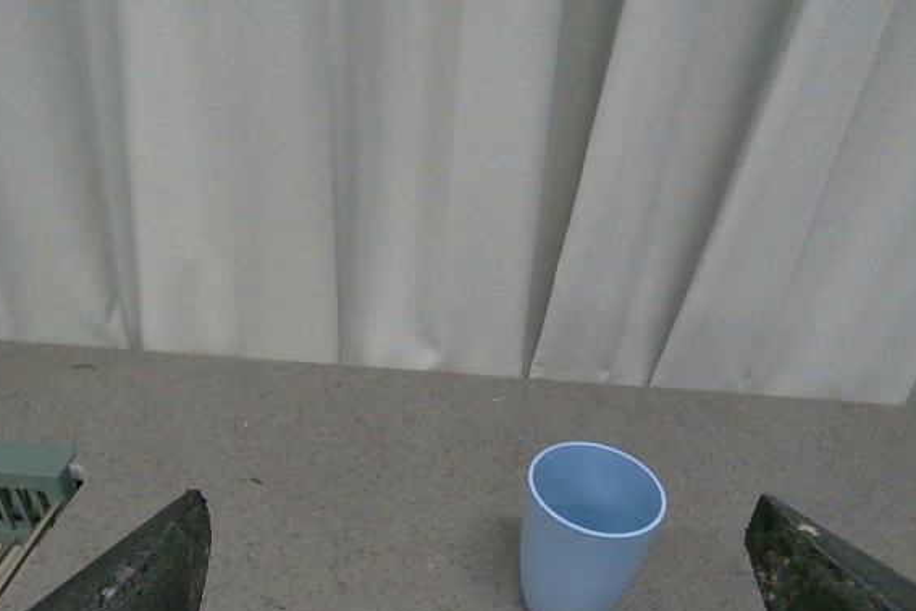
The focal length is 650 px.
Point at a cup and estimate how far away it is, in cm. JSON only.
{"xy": [596, 501], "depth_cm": 41.8}
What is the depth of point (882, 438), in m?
0.611
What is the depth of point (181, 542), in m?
0.086
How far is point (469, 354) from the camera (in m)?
0.656
